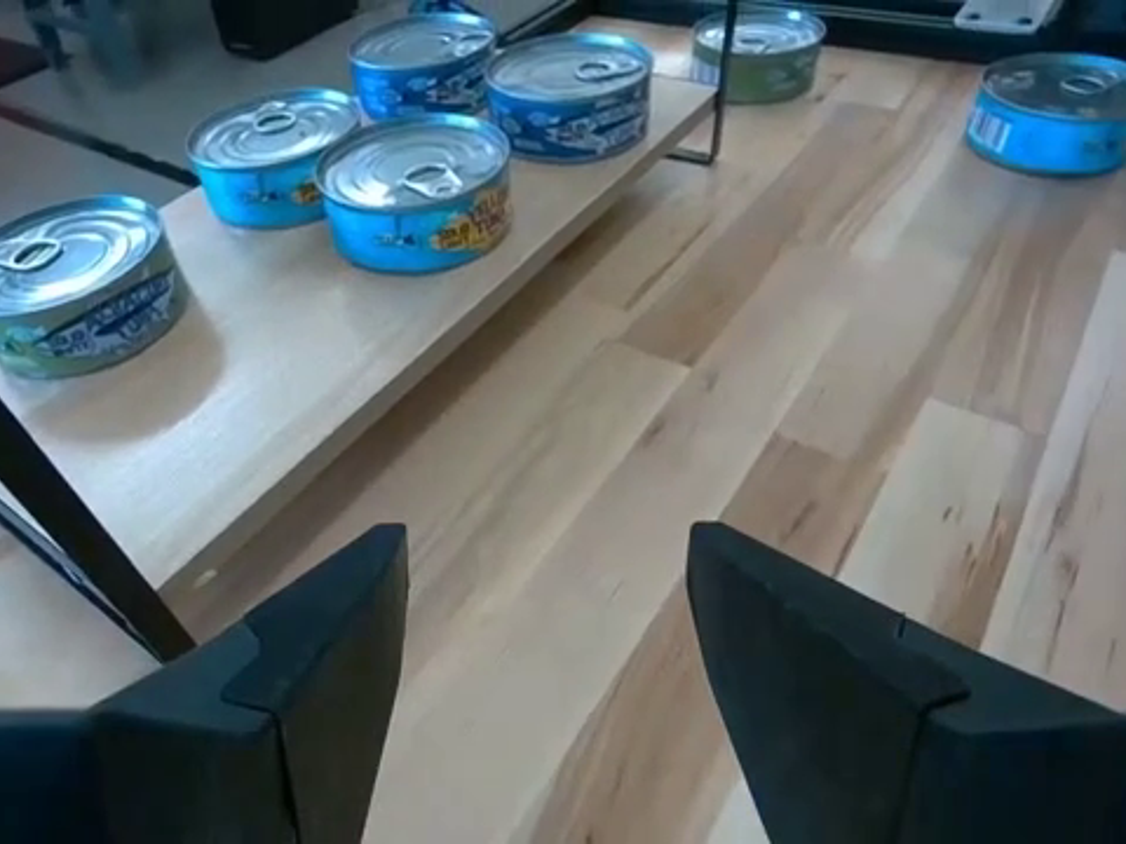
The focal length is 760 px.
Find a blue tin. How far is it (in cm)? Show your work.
Pixel: (568, 80)
Endpoints: (489, 97), (648, 97)
Span in the image = 648 - 489 = 159 px
Actual span ~ 7.8 cm
Distance from the camera = focal length * actual span / span in the image = 760 * 7.8 / 159 = 37.3 cm
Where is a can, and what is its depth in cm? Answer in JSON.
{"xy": [64, 289], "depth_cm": 28.7}
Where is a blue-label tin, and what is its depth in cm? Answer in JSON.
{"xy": [1070, 104], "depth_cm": 39.9}
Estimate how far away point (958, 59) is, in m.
0.519
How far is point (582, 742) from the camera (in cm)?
22.5
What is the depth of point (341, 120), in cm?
37.2
